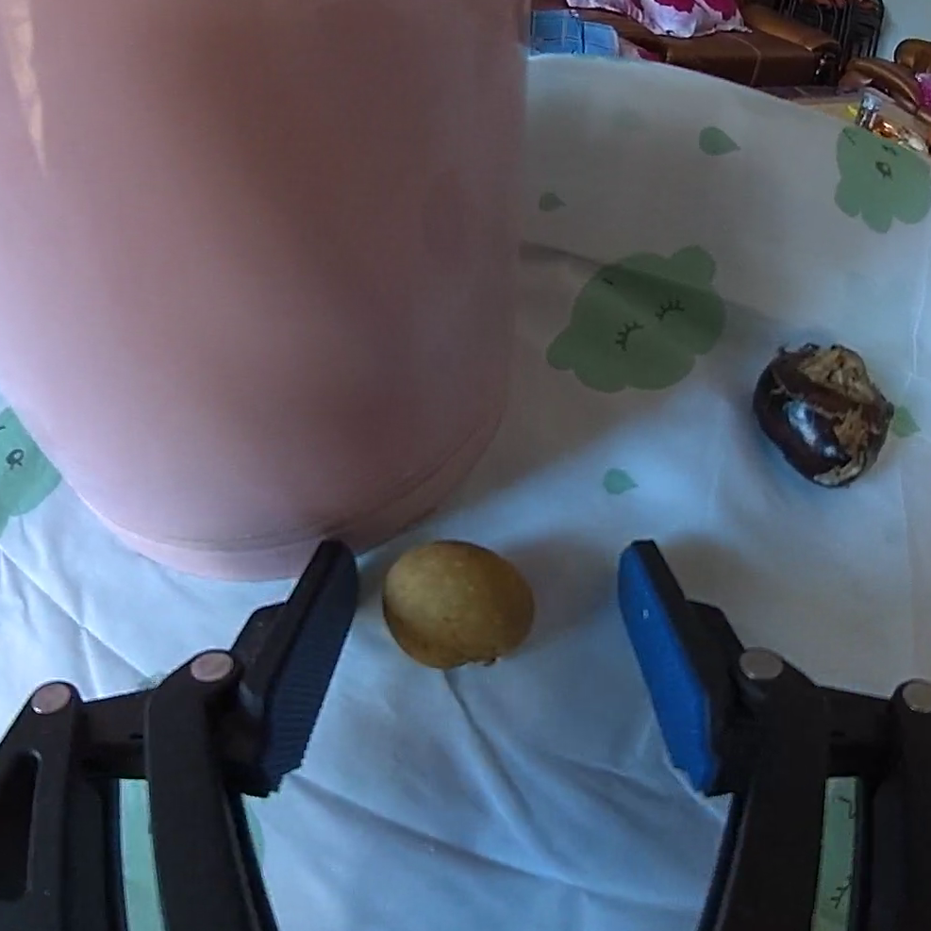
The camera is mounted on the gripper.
Q: Scanning the image like a line of English text, which would you come to first, the small round yellow-brown fruit at (457, 603) or the pink kettle?
A: the pink kettle
Q: If the camera may only move in a straight line, which of the pink kettle or the small round yellow-brown fruit at (457, 603) is the shorter trip to bump?
A: the pink kettle
Q: If the camera focused exactly on the small round yellow-brown fruit at (457, 603), would the pink kettle be blurred because it lies in front of the focus or behind the focus?
A: in front of the focus
Q: Viewing this photo upside down, on which side of the pink kettle does the small round brown fruit at (820, 407) appear: right or left?
A: left
Q: If fog creeps into the image from the top edge, which of the pink kettle or the small round yellow-brown fruit at (457, 603) is swallowed first?
A: the pink kettle
Q: Once the picture is given a quarter turn to the right, is the small round brown fruit at (820, 407) positioned lower or higher than the small round yellow-brown fruit at (457, 603)?
A: lower
